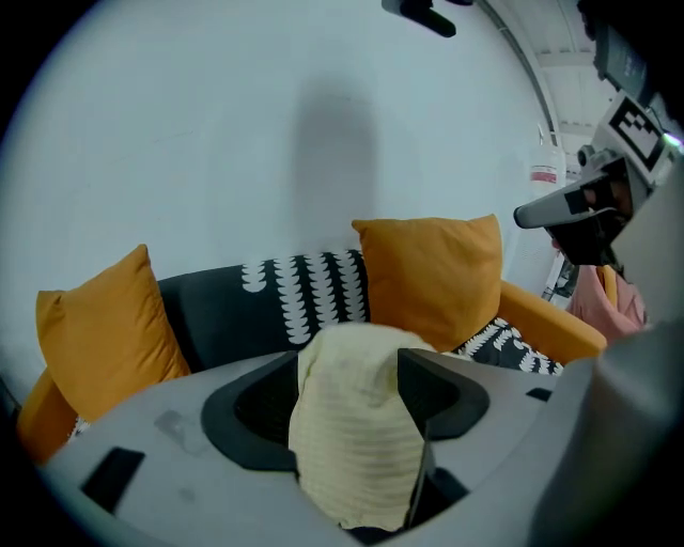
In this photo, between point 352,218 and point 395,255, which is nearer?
point 395,255

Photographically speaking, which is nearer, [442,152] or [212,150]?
[212,150]

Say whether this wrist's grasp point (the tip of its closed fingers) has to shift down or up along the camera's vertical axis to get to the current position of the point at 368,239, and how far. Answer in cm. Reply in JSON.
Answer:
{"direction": "up", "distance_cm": 10.9}

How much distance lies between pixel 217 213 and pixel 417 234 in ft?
1.196

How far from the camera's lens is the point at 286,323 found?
0.283 meters

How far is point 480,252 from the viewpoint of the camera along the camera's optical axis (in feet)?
0.977

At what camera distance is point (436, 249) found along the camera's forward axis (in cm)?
27.4

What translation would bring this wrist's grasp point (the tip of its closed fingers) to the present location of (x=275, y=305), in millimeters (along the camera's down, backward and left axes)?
(4, -166, 131)

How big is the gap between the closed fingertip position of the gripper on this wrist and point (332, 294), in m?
0.204

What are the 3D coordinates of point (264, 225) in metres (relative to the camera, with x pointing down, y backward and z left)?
(-0.091, -0.283, 0.150)

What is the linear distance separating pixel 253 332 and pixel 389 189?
1.406 feet

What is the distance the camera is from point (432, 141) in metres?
0.359

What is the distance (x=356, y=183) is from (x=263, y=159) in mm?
194

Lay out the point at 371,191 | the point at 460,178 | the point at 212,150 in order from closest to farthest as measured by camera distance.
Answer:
the point at 212,150 → the point at 371,191 → the point at 460,178

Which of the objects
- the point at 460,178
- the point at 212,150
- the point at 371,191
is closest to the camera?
the point at 212,150

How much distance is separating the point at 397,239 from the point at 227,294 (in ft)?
1.015

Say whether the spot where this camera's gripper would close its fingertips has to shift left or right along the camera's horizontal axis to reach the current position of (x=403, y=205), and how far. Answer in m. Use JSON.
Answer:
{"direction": "right", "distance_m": 0.149}

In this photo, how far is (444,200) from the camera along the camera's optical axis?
0.429 m

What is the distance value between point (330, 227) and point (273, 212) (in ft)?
0.396

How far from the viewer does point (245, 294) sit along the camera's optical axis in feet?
0.853

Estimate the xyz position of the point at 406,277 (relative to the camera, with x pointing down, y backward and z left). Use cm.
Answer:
(0.6, -25.9, -10.7)

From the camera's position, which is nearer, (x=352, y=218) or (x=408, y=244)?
(x=408, y=244)

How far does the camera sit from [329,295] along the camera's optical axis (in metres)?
0.309

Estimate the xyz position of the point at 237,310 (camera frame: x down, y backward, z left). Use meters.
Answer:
(0.066, -0.255, 0.188)

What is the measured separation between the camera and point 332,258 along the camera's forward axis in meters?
0.325

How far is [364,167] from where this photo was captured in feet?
1.048

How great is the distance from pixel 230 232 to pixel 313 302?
0.681 ft
